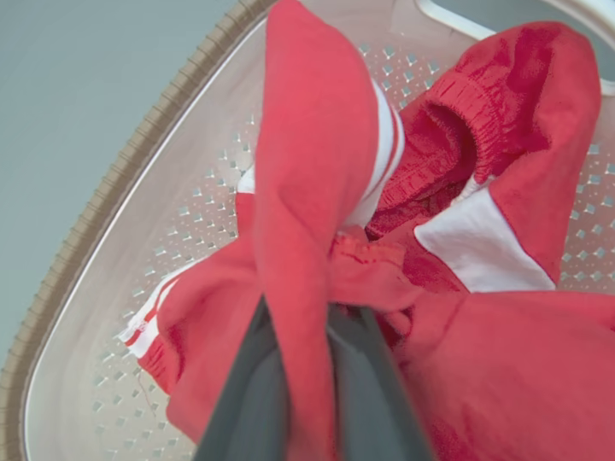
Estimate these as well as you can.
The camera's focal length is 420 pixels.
In this image, is the spot at pixel (215, 221) over 50 cm away from the camera?
(A) No (B) Yes
Answer: (A) No
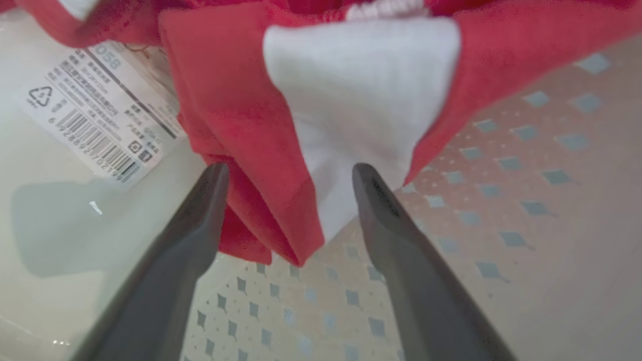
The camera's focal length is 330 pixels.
In this image, is the label sticker at (99, 113) over 10 cm away from the camera?
(A) No (B) Yes
Answer: (B) Yes
